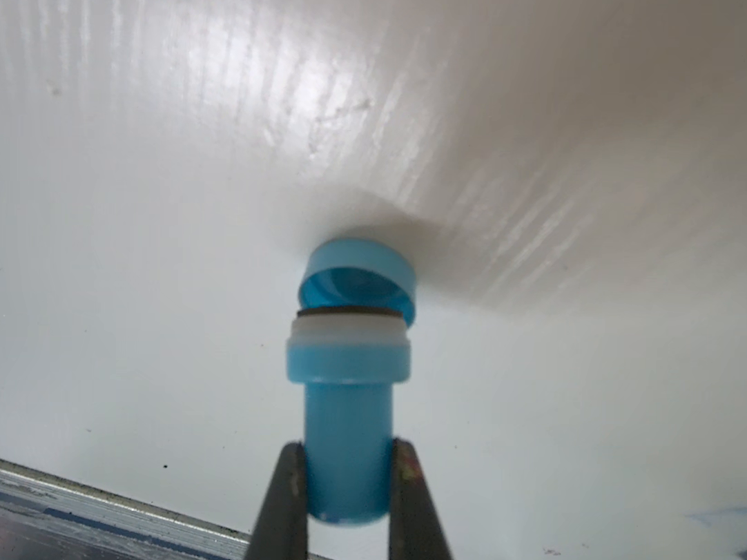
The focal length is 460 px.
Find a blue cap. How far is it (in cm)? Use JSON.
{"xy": [357, 273], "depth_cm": 9.1}
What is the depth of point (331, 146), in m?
0.08
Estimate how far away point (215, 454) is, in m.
0.19
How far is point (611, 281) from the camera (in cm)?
9.6
